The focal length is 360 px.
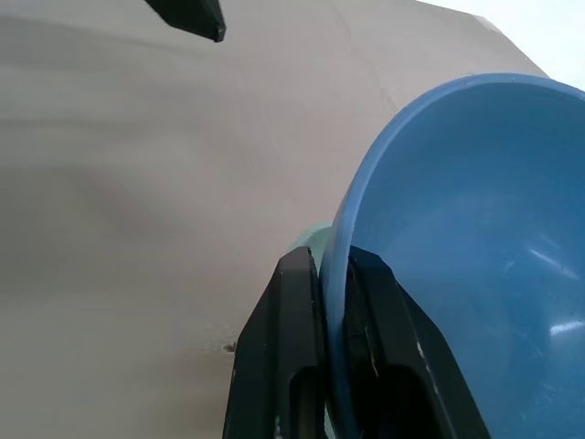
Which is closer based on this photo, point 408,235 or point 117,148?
point 408,235

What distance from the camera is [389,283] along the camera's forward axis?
0.225 ft

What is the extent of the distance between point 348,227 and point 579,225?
0.11 metres

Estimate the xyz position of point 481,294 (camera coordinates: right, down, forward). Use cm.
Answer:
(7.1, 2.7, 13.1)

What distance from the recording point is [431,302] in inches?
4.98

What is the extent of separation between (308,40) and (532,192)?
34.8cm

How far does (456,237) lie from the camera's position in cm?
12.9

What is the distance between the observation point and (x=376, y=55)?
44.1cm

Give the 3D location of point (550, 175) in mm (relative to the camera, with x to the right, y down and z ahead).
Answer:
(92, -15, 124)

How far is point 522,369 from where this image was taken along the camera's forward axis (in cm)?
12.8

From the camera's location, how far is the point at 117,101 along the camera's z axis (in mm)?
248

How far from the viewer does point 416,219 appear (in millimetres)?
123

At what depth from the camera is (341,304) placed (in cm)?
6.9

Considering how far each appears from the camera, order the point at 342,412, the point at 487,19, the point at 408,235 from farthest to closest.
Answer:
the point at 487,19, the point at 408,235, the point at 342,412

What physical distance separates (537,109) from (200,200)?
0.17 meters

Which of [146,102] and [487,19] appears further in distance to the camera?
[487,19]

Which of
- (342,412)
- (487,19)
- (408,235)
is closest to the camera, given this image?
(342,412)

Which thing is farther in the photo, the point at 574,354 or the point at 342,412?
the point at 574,354

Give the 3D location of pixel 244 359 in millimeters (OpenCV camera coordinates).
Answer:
(-7, 24, 60)

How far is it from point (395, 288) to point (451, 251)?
72 mm

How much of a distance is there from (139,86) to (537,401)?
0.950ft

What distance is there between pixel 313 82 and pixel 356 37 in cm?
15.2

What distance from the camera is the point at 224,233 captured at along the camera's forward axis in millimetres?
210
